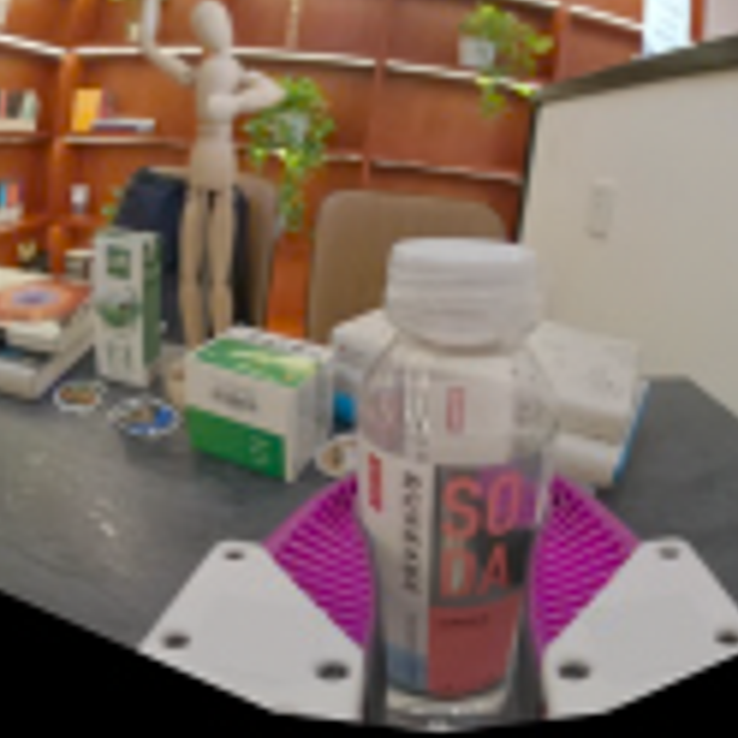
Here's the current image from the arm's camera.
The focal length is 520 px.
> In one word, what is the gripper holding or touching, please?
Bottle
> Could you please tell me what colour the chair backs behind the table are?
The chair backs are brown.
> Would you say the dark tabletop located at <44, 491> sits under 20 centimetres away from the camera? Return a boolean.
False
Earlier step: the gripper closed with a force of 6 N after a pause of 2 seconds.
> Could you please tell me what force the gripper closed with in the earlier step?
The gripper closed with a force of 6 N.
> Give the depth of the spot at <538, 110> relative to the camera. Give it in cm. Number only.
109.2
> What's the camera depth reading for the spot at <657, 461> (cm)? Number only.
38.0
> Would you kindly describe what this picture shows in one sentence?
A gripper with purple ribbed fingers is around a clear bottle with a white cap at a dark table holding boxes, books and a wooden mannequin, with chairs and wooden bookshelves behind.
